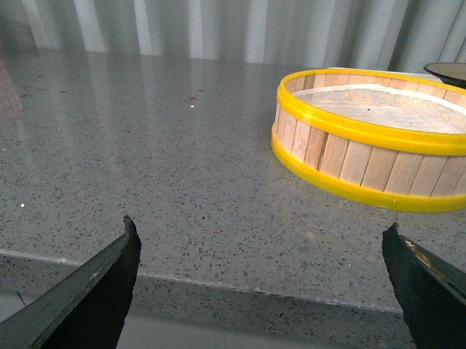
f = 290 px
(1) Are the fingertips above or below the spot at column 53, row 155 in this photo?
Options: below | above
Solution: below
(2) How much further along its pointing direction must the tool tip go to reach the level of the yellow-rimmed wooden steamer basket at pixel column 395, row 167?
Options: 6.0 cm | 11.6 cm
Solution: 11.6 cm
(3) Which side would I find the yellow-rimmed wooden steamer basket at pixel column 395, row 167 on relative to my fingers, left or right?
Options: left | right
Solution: right
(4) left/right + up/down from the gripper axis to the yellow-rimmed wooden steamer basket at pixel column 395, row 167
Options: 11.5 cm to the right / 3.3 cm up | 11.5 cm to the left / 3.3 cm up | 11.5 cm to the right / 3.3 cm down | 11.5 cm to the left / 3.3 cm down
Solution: 11.5 cm to the right / 3.3 cm down
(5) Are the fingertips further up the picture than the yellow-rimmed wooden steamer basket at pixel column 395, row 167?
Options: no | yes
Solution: no
